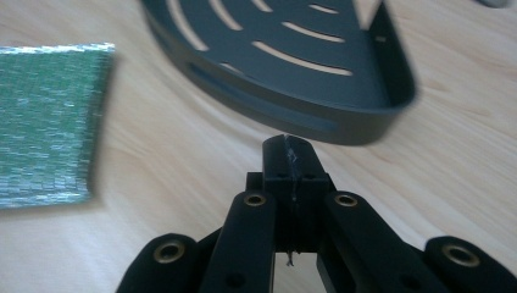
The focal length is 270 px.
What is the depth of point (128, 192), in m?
0.168
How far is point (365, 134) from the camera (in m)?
0.178
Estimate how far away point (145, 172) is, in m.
0.174
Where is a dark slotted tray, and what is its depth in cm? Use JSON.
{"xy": [282, 57], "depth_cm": 22.9}
